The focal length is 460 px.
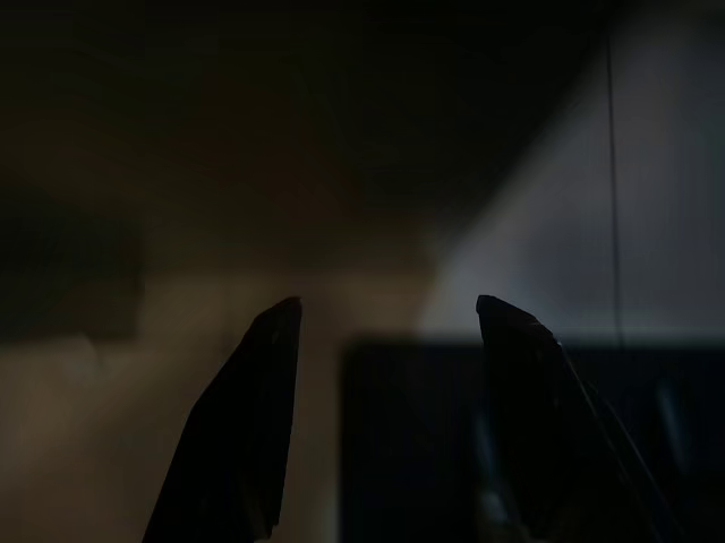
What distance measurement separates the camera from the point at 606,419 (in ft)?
0.23

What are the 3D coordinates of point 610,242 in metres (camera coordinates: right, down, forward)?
(0.359, -0.042, 0.654)

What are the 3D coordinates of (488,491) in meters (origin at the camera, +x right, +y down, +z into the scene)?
(0.168, 0.296, 0.599)

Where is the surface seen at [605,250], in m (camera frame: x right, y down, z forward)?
(0.351, -0.030, 0.651)

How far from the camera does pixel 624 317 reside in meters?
0.64

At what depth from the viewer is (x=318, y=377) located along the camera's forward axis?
2.178ft

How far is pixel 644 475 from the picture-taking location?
0.07 meters

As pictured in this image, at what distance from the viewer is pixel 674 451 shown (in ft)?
1.91

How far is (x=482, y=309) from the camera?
0.11m

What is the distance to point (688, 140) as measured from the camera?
2.314 ft

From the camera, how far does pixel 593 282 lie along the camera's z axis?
64.4 centimetres

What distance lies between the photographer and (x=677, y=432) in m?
0.59
